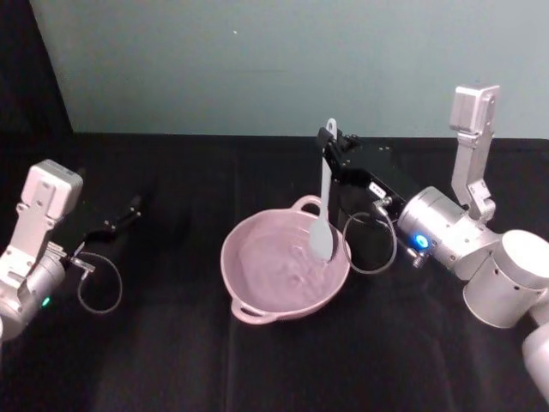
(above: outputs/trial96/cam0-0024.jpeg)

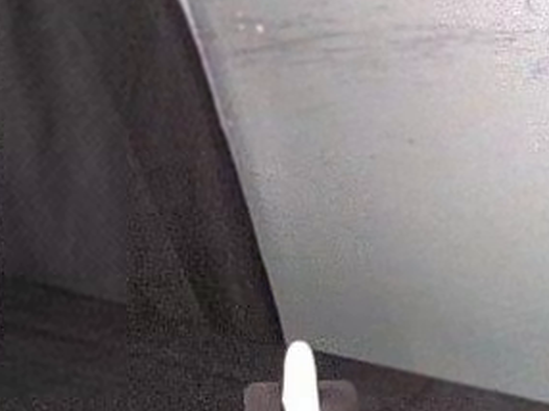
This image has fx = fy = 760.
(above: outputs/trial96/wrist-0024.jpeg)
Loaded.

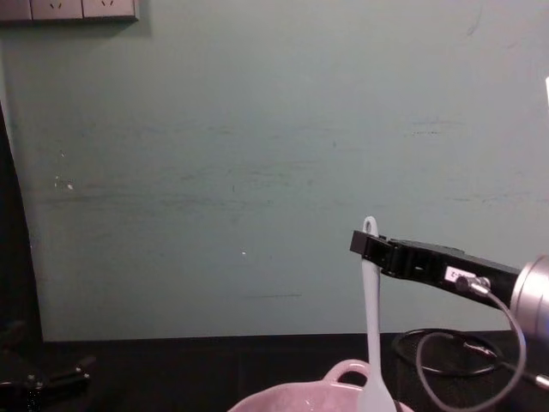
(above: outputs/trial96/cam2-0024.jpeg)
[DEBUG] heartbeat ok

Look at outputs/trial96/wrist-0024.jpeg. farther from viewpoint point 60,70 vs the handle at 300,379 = point 60,70
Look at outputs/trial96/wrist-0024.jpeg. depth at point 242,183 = 0.977 m
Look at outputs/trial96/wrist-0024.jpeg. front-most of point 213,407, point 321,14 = point 213,407
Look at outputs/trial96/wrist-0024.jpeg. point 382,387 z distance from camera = 0.501 m
